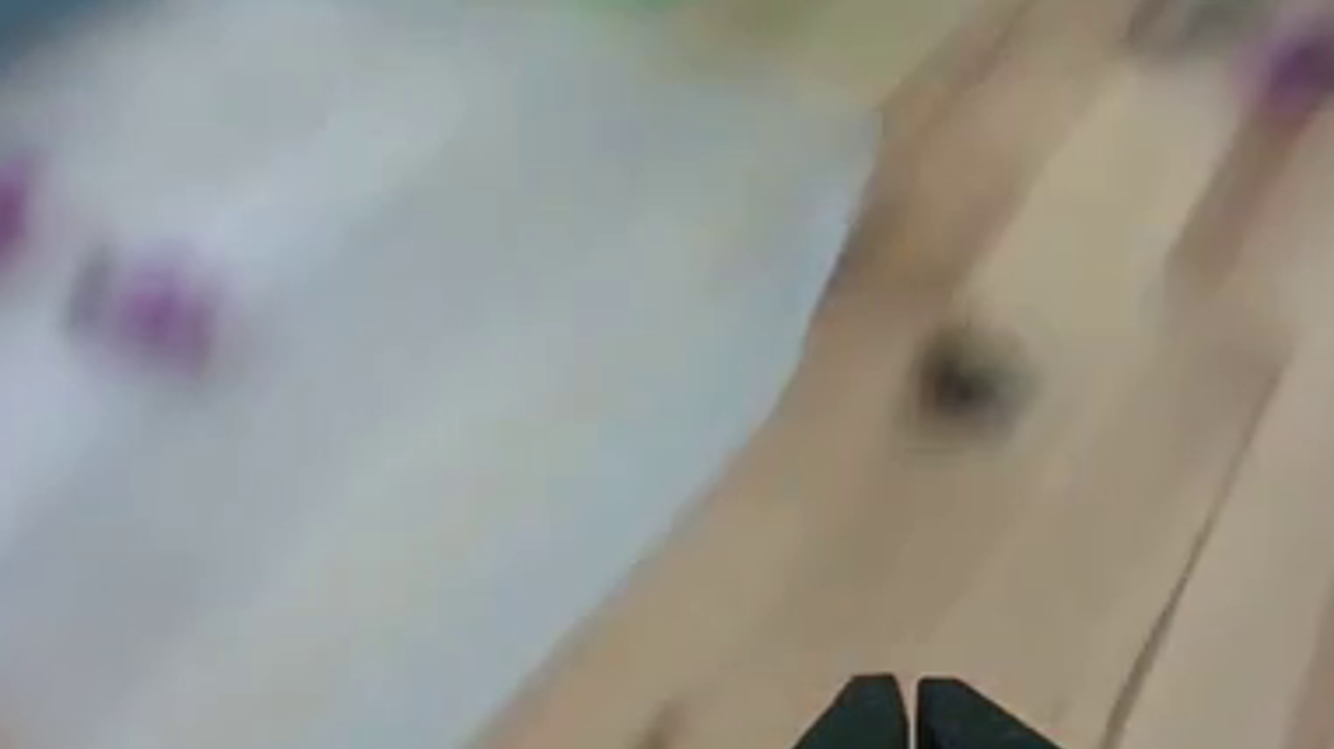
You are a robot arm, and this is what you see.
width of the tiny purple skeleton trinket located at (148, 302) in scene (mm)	35
